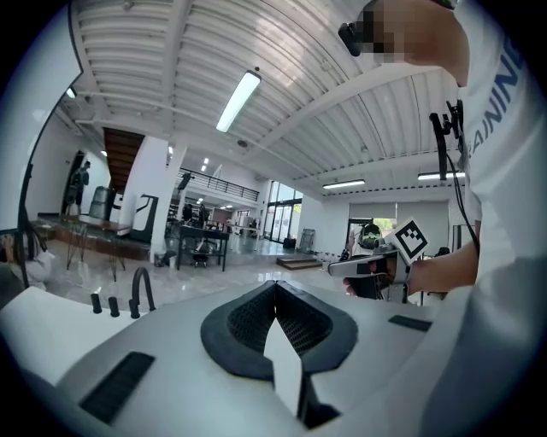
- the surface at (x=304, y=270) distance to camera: 3.77m
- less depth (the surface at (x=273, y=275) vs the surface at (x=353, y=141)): The surface at (x=353, y=141)
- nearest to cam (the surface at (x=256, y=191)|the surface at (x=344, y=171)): The surface at (x=344, y=171)
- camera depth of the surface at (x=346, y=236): 4.62m
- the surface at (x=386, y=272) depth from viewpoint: 0.19m
